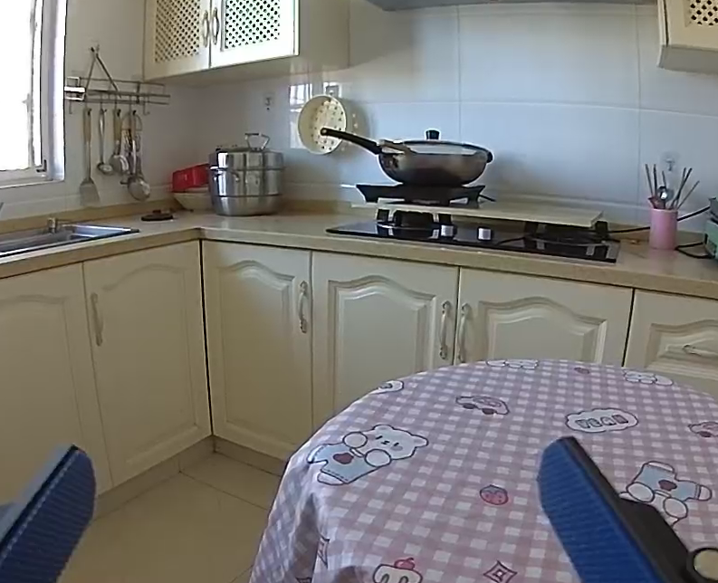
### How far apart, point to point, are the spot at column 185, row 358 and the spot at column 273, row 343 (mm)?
304mm

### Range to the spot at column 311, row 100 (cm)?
198.5cm

